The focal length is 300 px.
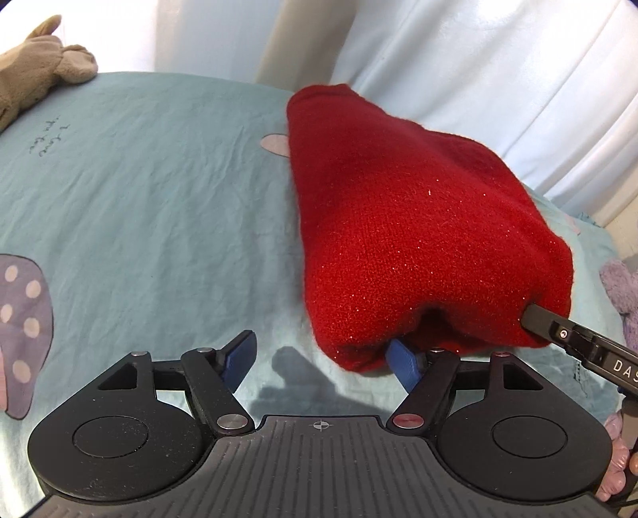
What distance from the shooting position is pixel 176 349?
16.0 centimetres

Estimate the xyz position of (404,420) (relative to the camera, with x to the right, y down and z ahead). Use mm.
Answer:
(20, 36, 61)

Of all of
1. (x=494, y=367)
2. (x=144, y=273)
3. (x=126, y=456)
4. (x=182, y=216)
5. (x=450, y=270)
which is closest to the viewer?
(x=126, y=456)

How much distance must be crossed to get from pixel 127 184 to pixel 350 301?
8.60 inches

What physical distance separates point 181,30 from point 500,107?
0.56m

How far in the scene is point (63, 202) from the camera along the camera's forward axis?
7.59 inches

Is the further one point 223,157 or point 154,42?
point 154,42

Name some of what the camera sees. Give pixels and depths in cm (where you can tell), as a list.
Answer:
- tan plush toy (36, 76)
- lilac plush (622, 303)
- bed (140, 199): 21.2 cm

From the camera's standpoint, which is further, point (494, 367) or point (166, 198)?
point (166, 198)

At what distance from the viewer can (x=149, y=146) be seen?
0.26m

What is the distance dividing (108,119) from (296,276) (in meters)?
0.30

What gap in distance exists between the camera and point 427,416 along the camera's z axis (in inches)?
2.43

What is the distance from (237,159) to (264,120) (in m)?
0.09

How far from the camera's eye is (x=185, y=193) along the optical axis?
230 mm

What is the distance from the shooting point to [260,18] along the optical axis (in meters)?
0.32

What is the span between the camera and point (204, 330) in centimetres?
17.4

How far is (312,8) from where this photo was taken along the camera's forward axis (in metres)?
0.30

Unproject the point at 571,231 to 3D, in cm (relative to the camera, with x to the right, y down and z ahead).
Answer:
(53.7, -7.1, 46.8)
